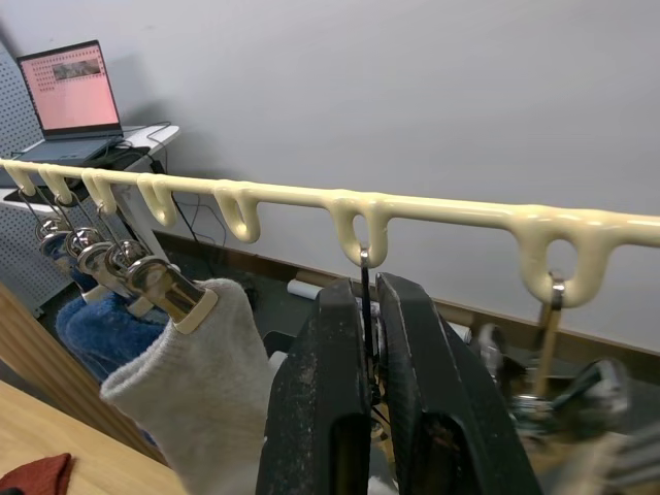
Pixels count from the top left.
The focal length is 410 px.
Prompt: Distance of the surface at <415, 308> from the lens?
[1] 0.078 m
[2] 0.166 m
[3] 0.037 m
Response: 1

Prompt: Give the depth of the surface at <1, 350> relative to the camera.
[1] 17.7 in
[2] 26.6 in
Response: 1

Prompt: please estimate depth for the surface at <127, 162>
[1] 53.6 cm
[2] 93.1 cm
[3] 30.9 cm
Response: 2

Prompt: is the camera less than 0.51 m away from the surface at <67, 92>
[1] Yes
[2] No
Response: 2

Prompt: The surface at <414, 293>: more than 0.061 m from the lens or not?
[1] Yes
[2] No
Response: 1

